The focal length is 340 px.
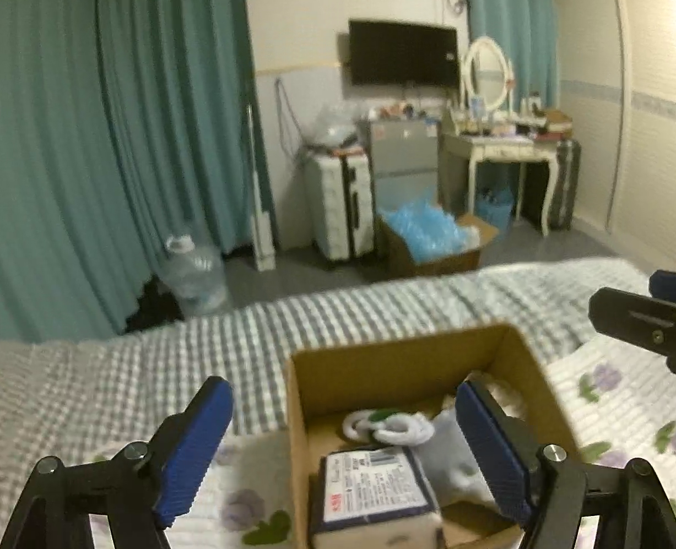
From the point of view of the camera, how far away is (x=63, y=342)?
48.1 centimetres

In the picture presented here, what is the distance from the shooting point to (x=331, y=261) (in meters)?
2.022

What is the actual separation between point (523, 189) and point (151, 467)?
2.712 metres

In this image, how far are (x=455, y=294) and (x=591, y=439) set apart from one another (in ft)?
0.991

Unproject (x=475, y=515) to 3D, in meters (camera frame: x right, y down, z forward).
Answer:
(0.127, 0.220, 0.237)

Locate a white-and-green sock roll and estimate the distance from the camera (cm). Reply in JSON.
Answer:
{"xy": [387, 427], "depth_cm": 28.0}

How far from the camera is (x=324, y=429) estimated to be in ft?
1.058

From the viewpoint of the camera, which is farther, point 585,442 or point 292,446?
point 585,442

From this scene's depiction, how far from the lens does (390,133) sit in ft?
5.418

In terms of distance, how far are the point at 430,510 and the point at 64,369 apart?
1.888 ft

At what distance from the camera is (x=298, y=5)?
5.001ft

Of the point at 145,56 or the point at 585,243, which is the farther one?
the point at 585,243

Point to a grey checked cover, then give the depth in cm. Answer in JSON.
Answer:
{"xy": [123, 363], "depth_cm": 42.6}

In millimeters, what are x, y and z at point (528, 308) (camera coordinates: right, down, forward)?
(290, 49, 460)

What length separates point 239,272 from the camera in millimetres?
2012

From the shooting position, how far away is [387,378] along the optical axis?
312mm

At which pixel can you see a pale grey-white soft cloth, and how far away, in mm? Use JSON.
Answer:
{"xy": [448, 450], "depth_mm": 250}

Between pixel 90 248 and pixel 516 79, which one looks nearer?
pixel 90 248

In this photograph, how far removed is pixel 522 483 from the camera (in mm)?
64

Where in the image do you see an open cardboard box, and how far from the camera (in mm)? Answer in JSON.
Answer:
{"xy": [345, 368], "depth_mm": 295}

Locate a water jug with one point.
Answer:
(192,276)

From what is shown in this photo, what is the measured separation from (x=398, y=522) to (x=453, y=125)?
2.124 metres

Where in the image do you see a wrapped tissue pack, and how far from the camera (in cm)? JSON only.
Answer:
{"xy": [371, 500], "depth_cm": 18.9}
